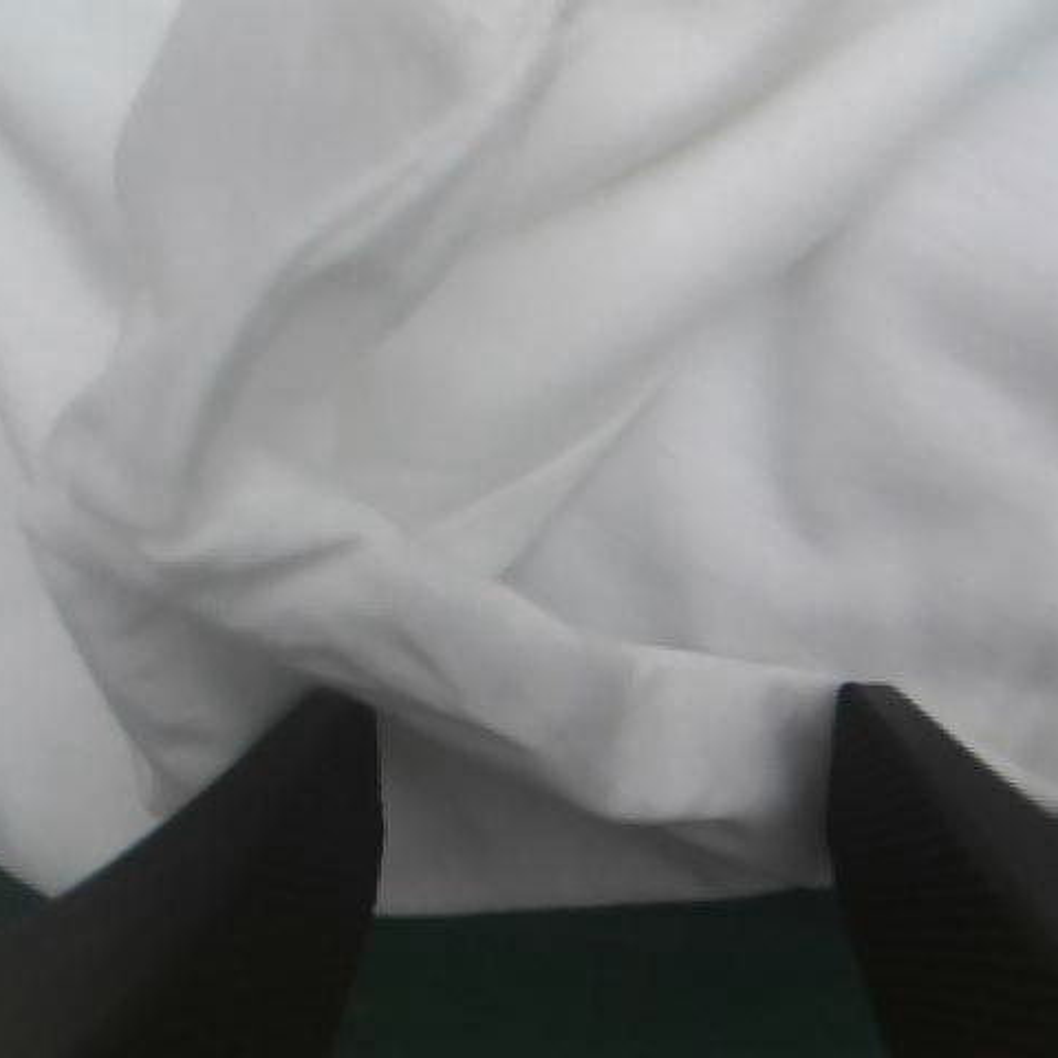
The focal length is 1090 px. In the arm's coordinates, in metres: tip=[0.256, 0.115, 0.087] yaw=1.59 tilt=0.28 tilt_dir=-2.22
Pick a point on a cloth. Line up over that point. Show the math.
Cloth: pixel (589, 380)
Going straight down, the gripper lands at: (602, 752)
Error right in the picture ~ -0.004 m
Error up in the picture ~ 0.042 m
Picture right, in the arm's axes = (cos(yaw), sin(yaw)) = (cos(1.59), sin(1.59)) = (-0.019, 1.000)
Picture up, in the arm's axes = (-sin(yaw), cos(yaw)) = (-1.000, -0.019)
Move = error right * picture right + error up * picture up = -0.004 * (-0.019, 1.000) + 0.042 * (-1.000, -0.019) = (-0.042, -0.005) m
Target = tip + move = (0.256, 0.115) + (-0.042, -0.005) = (0.214, 0.110) m
Distance to move = sqrt((-0.042)**2 + (-0.005)**2) = 0.042 m
Lined up already (within 0.02 m)? 0.042 >= 0.02, so no
